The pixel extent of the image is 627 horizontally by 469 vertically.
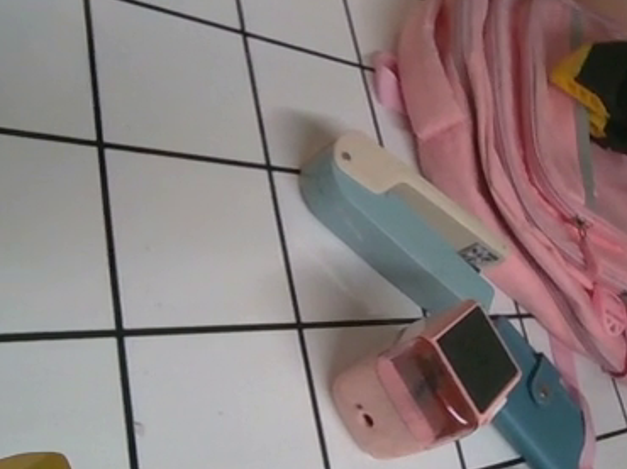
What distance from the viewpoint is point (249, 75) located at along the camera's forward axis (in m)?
0.441

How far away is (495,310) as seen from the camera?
48.3cm

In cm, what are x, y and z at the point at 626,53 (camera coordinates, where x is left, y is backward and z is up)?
(-23.3, -47.6, 13.6)

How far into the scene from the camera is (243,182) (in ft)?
1.312

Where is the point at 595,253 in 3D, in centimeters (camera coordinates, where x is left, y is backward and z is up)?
(-21.8, -49.5, -1.4)

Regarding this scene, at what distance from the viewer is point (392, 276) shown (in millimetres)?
425

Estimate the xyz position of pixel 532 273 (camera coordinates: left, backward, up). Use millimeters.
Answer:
(-165, -487, -29)

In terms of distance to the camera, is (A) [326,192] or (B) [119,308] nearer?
(B) [119,308]

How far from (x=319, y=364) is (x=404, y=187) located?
0.123 meters

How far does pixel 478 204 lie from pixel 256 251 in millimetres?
177

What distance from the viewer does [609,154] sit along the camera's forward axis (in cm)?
52.6

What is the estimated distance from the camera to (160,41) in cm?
40.9

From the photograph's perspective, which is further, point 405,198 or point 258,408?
point 405,198

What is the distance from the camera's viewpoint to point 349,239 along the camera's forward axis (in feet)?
1.366

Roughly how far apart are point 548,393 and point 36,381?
0.325 meters

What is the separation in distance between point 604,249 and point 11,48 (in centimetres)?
41.8

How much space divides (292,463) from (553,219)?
267 millimetres

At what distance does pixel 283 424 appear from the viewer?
0.349 m

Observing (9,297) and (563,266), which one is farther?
(563,266)

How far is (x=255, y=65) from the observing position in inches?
17.54

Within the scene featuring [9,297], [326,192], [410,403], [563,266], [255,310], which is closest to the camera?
[9,297]

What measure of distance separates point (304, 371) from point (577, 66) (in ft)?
1.045

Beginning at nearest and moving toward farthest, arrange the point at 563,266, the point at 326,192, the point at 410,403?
the point at 410,403 < the point at 326,192 < the point at 563,266
